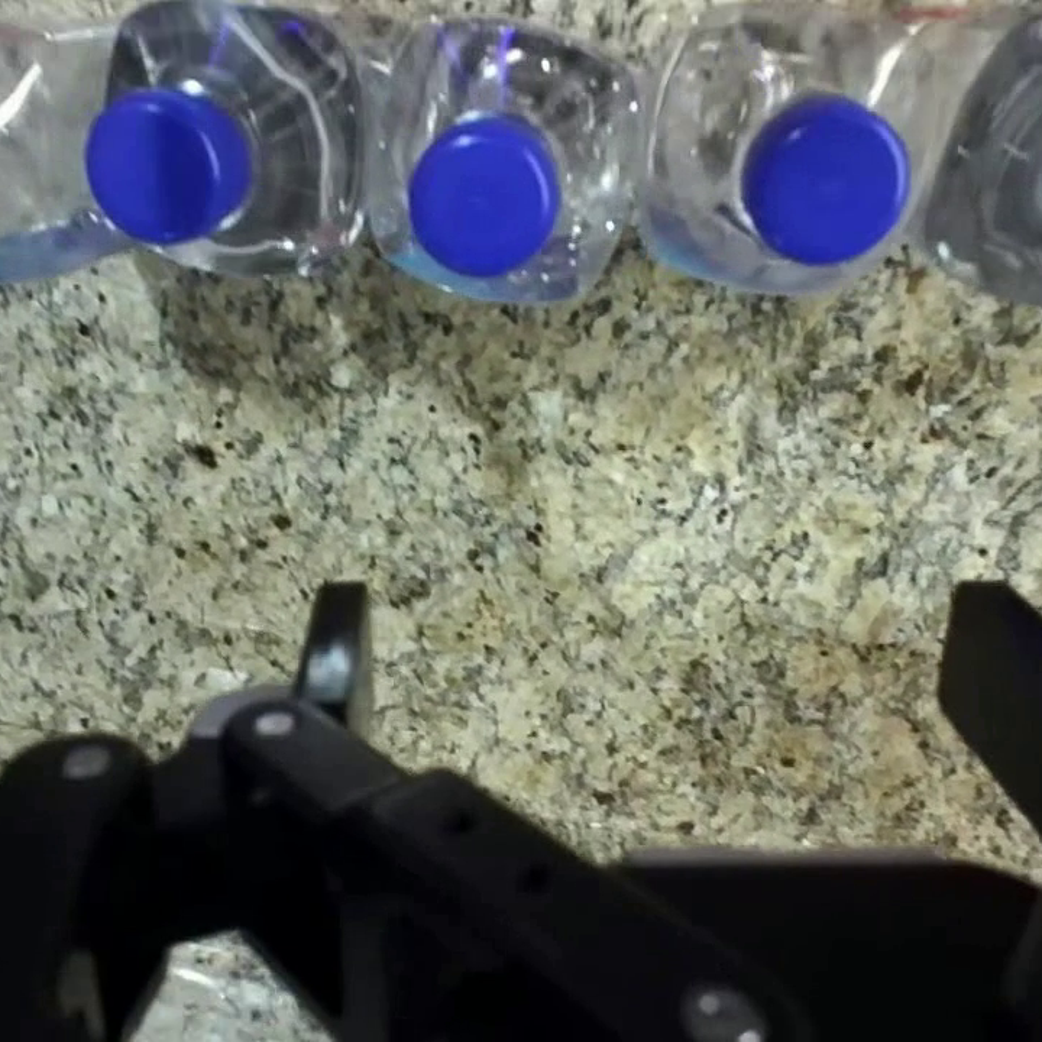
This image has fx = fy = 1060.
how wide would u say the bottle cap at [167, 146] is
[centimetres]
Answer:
3.3 cm
